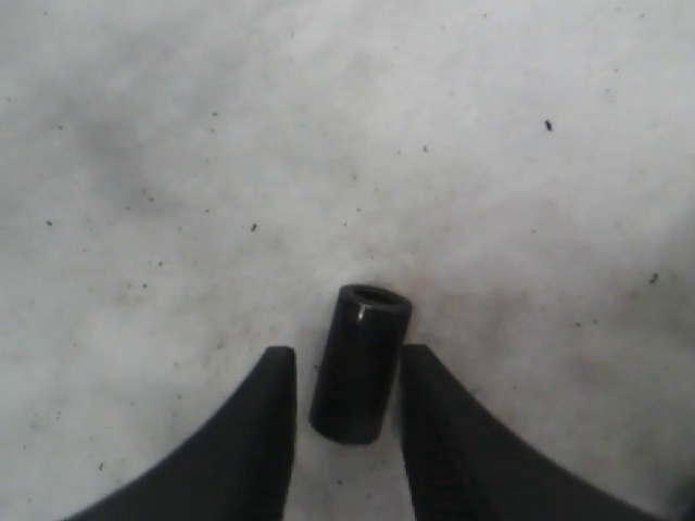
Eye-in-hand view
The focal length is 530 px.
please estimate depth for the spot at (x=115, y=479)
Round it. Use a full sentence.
The estimated depth of the spot at (x=115, y=479) from the camera is 14 cm.

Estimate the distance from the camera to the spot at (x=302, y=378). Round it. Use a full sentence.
The depth at the spot at (x=302, y=378) is 14 cm.

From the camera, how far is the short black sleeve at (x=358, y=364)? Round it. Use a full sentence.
In this image, the depth of the short black sleeve at (x=358, y=364) is roughly 12 cm.

